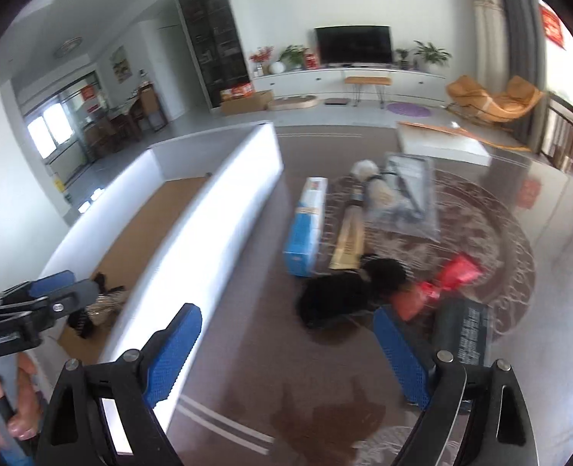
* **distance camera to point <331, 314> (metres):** 0.17
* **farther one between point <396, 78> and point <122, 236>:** point <396, 78>
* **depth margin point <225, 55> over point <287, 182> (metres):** 2.08
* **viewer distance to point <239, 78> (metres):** 2.67
